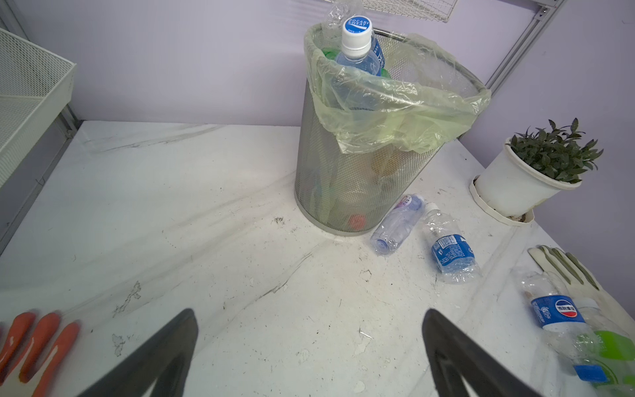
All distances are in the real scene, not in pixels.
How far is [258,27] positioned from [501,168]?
0.655 metres

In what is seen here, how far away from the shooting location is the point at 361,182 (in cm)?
33.9

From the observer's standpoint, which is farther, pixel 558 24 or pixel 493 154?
pixel 493 154

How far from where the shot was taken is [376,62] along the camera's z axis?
25.3cm

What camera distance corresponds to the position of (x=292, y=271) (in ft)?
1.281

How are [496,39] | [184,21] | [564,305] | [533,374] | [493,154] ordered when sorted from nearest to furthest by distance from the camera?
1. [533,374]
2. [564,305]
3. [184,21]
4. [496,39]
5. [493,154]

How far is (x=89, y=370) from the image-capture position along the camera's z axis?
26.8cm

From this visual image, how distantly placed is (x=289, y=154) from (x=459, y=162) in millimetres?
560

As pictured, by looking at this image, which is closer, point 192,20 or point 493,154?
point 192,20

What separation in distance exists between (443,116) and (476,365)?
0.734 ft

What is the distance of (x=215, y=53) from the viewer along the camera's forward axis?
1.668ft

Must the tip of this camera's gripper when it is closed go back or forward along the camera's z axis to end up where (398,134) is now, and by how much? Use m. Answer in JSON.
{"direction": "forward", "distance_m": 0.156}

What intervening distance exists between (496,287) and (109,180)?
79.5cm

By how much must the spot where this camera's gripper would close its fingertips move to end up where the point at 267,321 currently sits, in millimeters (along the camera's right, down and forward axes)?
(-66, 126, 242)

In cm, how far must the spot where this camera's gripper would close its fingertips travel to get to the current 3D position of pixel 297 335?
27.9

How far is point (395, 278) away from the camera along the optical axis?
0.421 m

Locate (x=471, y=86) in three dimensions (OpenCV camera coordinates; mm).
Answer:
(233, -147, 325)

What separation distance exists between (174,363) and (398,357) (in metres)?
0.359

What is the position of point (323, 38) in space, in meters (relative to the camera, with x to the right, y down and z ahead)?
(0.020, -0.230, 0.351)

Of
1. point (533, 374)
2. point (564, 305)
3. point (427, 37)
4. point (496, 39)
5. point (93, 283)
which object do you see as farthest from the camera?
point (496, 39)

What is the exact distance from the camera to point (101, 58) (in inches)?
18.39

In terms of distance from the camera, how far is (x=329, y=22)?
0.343 meters

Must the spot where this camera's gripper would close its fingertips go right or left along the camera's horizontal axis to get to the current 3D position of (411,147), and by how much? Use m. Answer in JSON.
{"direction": "right", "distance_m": 0.117}

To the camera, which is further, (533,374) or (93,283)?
(533,374)

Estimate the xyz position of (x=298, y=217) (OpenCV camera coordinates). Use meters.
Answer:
(-0.027, 0.043, 0.465)

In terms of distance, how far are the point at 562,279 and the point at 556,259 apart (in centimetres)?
5.2

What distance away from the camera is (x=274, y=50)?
21.01 inches
